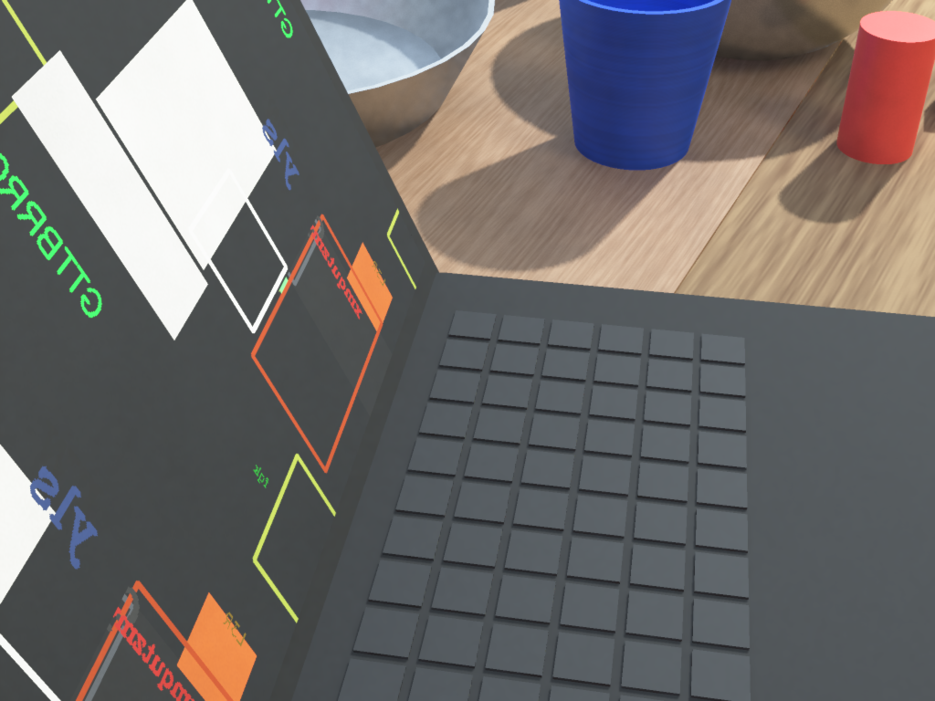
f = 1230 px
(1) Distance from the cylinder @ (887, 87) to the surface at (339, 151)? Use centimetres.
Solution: 28.3 cm
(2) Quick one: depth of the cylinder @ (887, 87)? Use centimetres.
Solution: 57.9 cm
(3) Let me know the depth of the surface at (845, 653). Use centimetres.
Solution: 34.9 cm
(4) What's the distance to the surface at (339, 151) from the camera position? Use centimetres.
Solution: 44.5 cm
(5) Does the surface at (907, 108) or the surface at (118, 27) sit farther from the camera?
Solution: the surface at (907, 108)
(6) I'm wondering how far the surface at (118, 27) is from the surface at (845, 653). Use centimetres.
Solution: 26.7 cm
